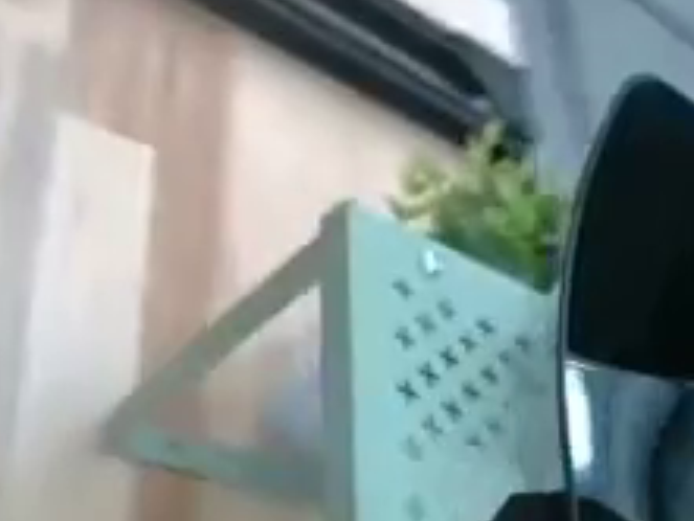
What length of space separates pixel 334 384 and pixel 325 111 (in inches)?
12.71

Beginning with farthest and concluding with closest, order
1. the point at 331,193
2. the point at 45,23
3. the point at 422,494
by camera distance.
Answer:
the point at 331,193 → the point at 45,23 → the point at 422,494

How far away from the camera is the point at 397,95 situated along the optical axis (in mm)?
595

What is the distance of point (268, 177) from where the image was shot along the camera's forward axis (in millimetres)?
503

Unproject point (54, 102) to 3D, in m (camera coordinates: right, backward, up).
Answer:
(-0.119, -0.445, 0.064)

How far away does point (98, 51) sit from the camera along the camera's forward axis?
477 millimetres

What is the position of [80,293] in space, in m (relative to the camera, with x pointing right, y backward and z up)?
(-0.100, -0.402, -0.014)

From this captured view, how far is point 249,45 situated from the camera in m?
0.547

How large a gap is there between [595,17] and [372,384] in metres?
2.873

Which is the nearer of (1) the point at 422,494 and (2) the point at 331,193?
(1) the point at 422,494

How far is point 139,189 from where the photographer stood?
44.7 centimetres

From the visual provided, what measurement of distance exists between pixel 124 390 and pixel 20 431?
4.4cm

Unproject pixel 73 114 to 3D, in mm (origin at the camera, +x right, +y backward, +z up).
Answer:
(-112, -447, 59)

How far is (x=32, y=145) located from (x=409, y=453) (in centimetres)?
24.4

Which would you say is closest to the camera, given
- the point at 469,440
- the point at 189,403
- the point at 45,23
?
the point at 469,440

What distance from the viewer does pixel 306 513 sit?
409 millimetres

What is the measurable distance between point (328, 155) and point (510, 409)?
281 mm

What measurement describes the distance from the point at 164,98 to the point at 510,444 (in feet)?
0.909

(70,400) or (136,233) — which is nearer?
(70,400)

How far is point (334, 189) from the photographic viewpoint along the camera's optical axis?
0.528m

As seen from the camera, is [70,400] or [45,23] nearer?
[70,400]

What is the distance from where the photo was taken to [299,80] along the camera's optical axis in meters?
0.558

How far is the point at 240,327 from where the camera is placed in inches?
12.35
